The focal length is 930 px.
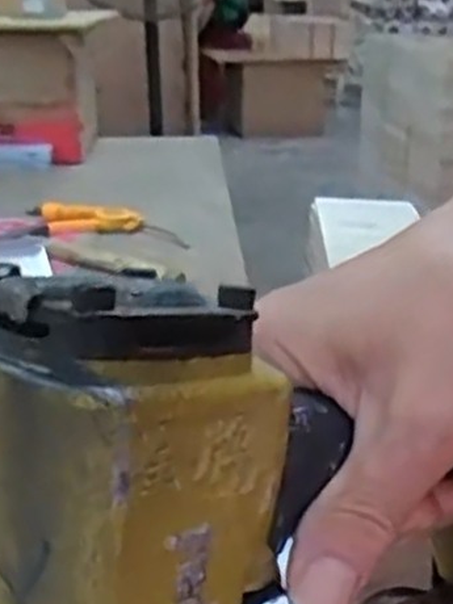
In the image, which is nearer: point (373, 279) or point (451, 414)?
point (451, 414)

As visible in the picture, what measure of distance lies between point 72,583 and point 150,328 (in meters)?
0.052

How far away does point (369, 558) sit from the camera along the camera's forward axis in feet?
0.737

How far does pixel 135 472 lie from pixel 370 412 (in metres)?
0.081

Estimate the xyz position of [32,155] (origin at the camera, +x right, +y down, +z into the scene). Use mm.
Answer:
(-302, -223, 1524)

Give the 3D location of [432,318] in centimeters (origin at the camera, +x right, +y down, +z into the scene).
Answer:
(5.4, 0.4, 24.1)

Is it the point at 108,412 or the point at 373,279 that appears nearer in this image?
the point at 108,412

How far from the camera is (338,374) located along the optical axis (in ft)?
0.794

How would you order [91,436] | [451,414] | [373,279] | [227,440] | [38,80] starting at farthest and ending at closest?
[38,80] > [373,279] > [451,414] > [227,440] > [91,436]

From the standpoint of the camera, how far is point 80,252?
3.452ft

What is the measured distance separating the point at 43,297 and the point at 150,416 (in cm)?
3.1

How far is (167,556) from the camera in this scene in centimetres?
18.4

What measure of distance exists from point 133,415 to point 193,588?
0.140 feet

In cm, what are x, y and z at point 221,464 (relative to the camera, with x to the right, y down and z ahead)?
(-0.1, 3.4, 19.1)

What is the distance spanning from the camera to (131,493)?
0.581 feet

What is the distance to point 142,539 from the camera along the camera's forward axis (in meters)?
0.180

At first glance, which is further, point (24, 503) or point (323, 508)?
point (323, 508)

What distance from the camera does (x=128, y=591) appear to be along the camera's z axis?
7.05 inches

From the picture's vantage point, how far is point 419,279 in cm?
24.7

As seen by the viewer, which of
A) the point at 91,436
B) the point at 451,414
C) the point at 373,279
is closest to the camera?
the point at 91,436

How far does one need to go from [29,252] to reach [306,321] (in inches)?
31.11

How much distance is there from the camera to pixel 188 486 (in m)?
0.186
